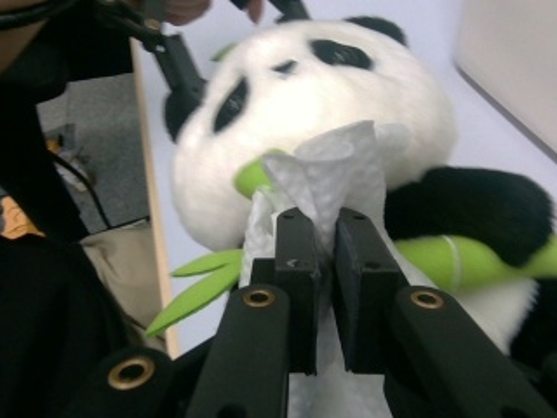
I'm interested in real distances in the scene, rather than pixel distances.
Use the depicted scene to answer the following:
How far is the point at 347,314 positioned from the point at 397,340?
0.57 inches

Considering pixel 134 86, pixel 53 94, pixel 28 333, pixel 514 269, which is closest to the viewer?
pixel 514 269

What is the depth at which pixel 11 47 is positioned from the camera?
31.7cm

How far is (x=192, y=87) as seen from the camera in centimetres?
19.1

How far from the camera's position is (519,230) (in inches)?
5.01

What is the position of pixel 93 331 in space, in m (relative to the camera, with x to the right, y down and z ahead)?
(-0.162, 0.107, 0.330)

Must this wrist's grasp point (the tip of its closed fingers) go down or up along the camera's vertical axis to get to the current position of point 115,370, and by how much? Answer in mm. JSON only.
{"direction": "down", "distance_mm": 17}

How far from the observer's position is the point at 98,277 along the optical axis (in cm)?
38.1

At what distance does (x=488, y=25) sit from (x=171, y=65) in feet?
0.787

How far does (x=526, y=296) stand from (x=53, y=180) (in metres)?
0.540

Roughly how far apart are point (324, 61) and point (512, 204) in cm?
8.8

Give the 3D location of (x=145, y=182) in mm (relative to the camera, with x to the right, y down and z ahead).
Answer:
(-431, -88, 1230)

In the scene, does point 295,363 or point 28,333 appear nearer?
point 295,363

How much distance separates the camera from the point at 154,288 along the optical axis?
1.206ft

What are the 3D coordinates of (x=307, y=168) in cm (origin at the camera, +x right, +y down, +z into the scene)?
(0.8, -1.1, 9.9)

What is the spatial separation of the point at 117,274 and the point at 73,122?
51.10 inches

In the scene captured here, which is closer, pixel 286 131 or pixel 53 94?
pixel 286 131

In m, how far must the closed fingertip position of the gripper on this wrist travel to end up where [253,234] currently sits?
0.019

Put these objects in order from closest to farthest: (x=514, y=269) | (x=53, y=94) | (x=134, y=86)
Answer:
(x=514, y=269) < (x=53, y=94) < (x=134, y=86)

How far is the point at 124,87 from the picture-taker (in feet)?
4.995

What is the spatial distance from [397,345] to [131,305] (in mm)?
351

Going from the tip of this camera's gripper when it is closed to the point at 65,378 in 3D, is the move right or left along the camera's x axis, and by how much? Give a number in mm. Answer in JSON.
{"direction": "left", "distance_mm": 178}

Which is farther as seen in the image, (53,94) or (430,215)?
(53,94)

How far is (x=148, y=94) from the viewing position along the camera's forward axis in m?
0.392

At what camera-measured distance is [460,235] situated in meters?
0.134

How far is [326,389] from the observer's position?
0.091 meters

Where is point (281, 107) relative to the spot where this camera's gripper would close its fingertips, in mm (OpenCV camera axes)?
(-9, -45, 31)
